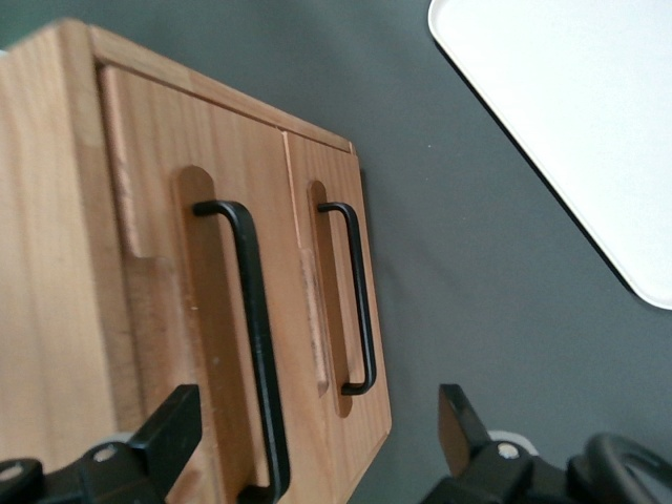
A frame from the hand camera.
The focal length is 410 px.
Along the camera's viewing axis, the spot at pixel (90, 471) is 9.2 cm out.
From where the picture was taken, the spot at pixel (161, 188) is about 19.7 cm away.
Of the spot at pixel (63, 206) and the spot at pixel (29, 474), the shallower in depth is the spot at pixel (29, 474).
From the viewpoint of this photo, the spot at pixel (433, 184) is 43.6 cm away.
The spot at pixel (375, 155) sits 45.9 cm from the camera.
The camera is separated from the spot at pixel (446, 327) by 44.4 cm.
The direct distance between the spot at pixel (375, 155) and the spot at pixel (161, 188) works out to 30.1 cm.
